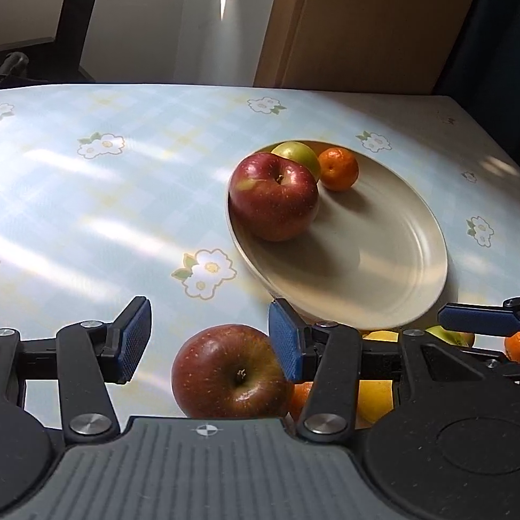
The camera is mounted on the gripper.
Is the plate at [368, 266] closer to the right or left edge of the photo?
Right
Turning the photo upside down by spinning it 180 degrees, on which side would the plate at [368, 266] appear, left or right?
Left
